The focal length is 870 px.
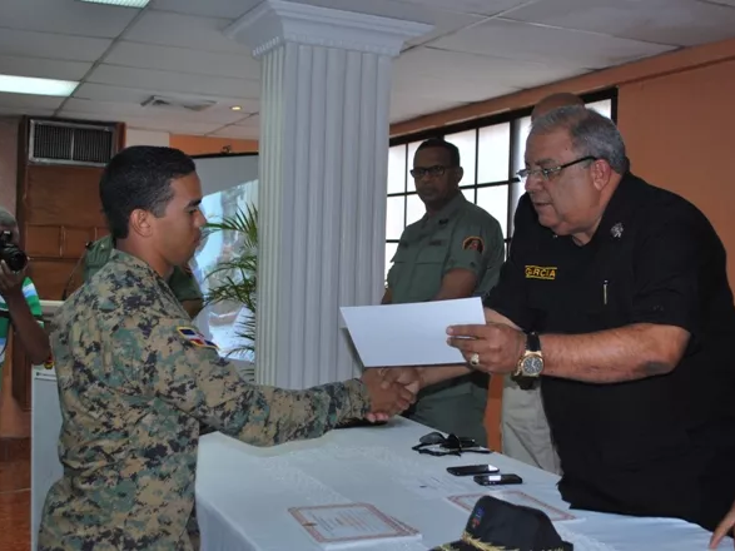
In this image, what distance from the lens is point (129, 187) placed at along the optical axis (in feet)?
5.46

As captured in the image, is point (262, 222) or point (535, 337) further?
point (262, 222)

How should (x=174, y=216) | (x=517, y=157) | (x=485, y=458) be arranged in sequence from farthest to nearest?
(x=517, y=157), (x=485, y=458), (x=174, y=216)

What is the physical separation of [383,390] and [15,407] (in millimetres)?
5432

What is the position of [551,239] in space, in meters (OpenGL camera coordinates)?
(0.43, 0.08, -2.04)

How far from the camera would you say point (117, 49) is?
4.59m

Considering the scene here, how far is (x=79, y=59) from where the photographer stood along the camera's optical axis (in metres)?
4.87

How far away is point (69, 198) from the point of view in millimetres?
7114

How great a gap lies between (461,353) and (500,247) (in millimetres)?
1974

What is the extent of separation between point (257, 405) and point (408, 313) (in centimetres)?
39

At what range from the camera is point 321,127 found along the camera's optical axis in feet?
12.6

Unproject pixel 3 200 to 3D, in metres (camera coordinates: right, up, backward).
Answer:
(-2.91, 0.60, -7.01)

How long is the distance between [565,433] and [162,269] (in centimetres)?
92

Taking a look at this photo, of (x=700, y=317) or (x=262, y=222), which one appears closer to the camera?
(x=700, y=317)

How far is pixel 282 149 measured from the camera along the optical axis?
3794 millimetres

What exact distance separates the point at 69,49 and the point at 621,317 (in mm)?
3741

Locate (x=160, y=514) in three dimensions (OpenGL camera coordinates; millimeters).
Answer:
(-373, -430, -1580)

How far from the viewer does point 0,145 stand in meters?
6.99

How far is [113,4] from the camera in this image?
375 cm

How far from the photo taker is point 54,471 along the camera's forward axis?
3.37 meters

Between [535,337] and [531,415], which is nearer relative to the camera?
[535,337]

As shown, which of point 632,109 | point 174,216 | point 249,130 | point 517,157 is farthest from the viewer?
point 249,130

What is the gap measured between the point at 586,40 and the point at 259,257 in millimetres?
1834
